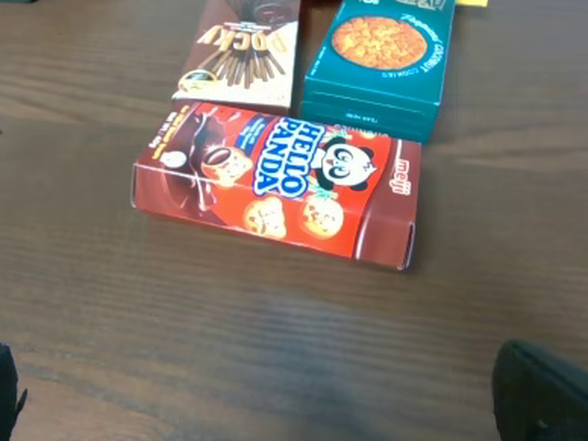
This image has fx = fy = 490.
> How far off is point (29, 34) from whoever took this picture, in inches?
about 15.3 in
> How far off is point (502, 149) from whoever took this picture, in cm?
about 32.6 cm
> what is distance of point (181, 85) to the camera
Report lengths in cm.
about 30.5 cm
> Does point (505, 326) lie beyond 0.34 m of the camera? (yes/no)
no
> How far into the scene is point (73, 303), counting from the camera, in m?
about 0.242 m
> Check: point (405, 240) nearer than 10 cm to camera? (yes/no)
no
